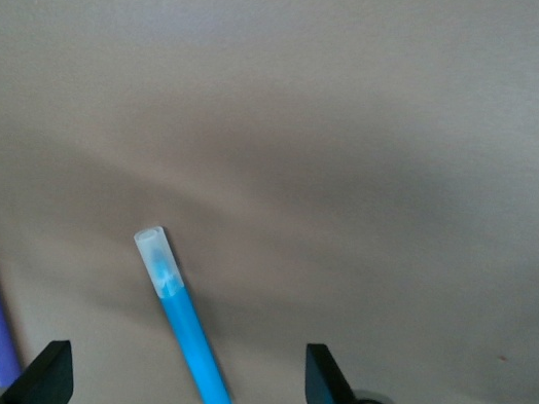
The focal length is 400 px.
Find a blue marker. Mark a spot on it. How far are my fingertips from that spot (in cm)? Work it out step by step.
Where the fingertips would meet: pixel (193, 353), depth: about 16.4 cm
Blue marker: pixel (151, 240), depth: about 20.1 cm
Forward = object depth - fingertip depth = 20.1 - 16.4 = 3.7 cm
Right of the fingertips: about -2.3 cm
Down from the fingertips: about -4.4 cm
Straight-line distance = sqrt(forward^2 + right^2 + down^2) = sqrt(3.7^2 + (-2.3)^2 + (-4.4)^2) = 6.2 cm
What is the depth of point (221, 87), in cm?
17.6
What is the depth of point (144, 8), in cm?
16.6
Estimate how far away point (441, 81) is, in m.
0.168
